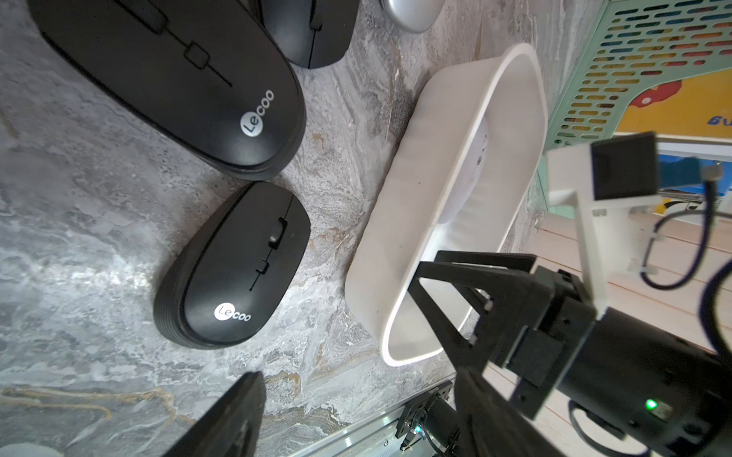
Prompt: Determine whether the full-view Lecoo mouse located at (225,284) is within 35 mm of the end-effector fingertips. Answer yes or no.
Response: no

